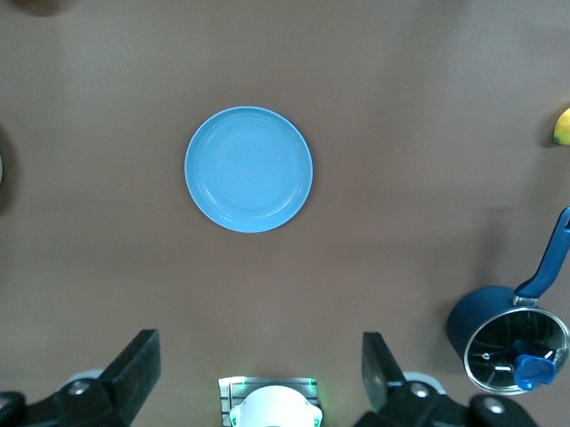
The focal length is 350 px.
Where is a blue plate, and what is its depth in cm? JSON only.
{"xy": [248, 168], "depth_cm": 55.7}
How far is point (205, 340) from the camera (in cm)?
65.6
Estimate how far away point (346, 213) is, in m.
0.585
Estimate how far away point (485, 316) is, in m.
0.565
